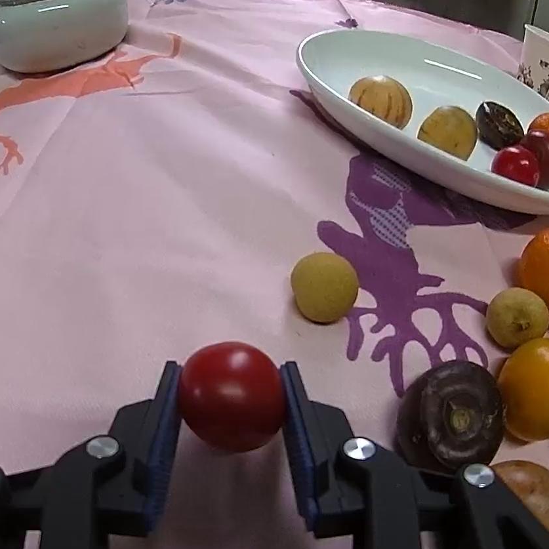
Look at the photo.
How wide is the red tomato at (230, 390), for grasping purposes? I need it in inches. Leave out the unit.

1.1

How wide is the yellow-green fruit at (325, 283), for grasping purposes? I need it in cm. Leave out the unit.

2.5

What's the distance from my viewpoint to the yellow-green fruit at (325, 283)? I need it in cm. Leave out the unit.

14.4

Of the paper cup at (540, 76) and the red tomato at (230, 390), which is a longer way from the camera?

paper cup

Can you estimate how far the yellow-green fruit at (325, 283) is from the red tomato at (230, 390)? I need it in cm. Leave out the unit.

6.1

